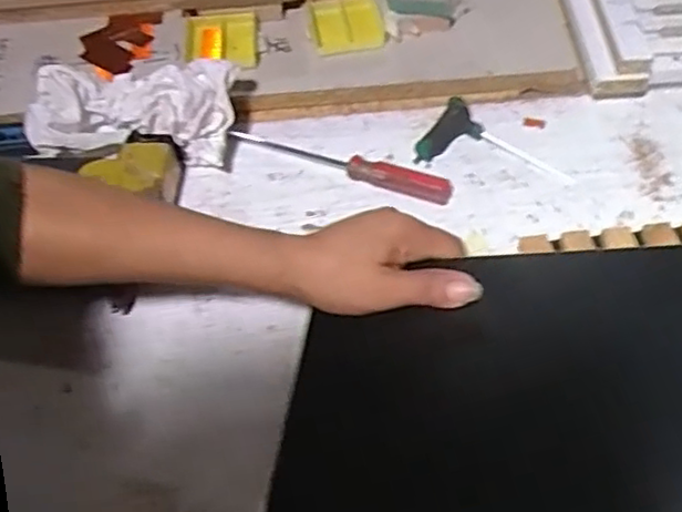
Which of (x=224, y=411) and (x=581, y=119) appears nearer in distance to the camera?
(x=224, y=411)

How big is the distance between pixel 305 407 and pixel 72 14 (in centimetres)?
44.6

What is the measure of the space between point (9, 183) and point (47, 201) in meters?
0.022

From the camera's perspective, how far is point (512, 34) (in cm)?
67.1

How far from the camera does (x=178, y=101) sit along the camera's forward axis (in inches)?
22.84

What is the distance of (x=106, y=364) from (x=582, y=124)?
17.23 inches

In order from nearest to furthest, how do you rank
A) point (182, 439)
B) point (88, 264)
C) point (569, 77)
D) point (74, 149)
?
point (88, 264)
point (182, 439)
point (74, 149)
point (569, 77)

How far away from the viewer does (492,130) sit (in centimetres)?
62.3

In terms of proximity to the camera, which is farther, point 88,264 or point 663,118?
point 663,118

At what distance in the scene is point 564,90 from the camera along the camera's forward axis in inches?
25.66

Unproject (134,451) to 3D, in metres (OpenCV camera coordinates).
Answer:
(-0.137, 0.130, 0.482)

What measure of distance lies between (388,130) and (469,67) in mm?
95

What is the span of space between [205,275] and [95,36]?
0.344 meters

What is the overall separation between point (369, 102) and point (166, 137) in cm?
18.3

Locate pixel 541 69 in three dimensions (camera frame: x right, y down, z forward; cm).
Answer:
(18.0, -16.7, 64.8)

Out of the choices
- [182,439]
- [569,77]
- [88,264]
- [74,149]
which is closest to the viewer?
[88,264]

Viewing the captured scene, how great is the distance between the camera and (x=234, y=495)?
462mm

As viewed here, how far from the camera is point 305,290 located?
44.0cm

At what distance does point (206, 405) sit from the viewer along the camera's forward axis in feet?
1.639

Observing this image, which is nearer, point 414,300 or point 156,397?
point 414,300

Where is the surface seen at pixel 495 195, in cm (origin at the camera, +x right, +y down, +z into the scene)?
(12.7, -4.9, 59.4)

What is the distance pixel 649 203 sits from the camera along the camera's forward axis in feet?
1.906

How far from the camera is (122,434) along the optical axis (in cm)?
48.9
